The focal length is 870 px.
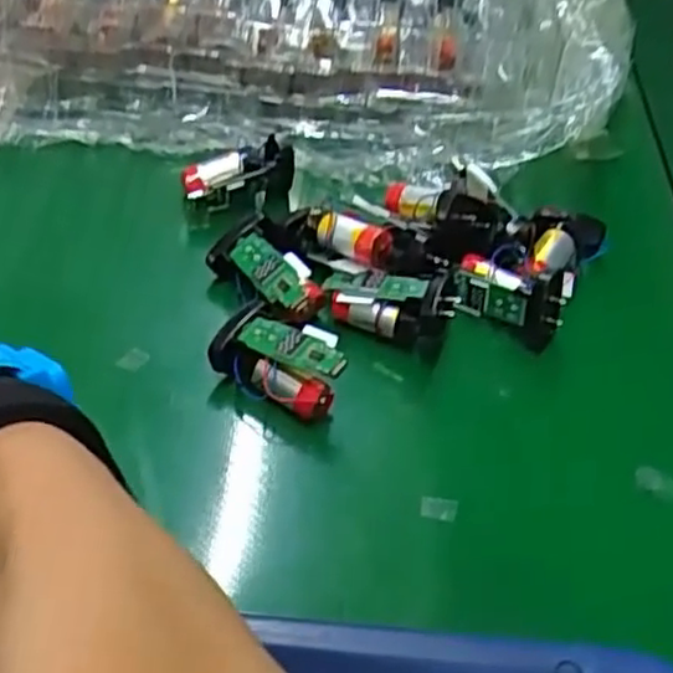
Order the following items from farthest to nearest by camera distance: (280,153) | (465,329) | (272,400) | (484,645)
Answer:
(280,153), (465,329), (272,400), (484,645)

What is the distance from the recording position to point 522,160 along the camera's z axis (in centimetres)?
41.3

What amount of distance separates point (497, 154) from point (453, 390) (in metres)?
0.121

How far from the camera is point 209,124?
0.435 meters

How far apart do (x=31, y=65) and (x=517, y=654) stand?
1.143 ft

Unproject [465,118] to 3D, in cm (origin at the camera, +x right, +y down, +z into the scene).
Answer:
(5.8, -9.9, 40.1)

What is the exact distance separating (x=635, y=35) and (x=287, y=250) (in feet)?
0.882

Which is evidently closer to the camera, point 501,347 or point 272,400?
point 272,400

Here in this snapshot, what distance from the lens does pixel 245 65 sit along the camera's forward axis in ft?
1.291

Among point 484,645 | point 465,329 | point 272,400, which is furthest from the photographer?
point 465,329

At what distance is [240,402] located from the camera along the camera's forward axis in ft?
1.084

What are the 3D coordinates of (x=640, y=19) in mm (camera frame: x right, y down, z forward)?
(172, -180, 509)

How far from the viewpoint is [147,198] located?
1.382 ft

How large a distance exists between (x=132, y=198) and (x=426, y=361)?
0.170 m

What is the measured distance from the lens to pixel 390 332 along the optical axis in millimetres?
350

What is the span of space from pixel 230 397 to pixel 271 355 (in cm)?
3.1

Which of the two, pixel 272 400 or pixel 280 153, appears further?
pixel 280 153

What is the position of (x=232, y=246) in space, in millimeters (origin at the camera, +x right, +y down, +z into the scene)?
(-43, -37, 359)

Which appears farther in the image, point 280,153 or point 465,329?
point 280,153

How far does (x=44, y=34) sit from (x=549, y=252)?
24.5cm

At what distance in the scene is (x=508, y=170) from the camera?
1.369 feet

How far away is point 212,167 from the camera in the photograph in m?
0.406

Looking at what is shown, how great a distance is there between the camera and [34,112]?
0.441 metres
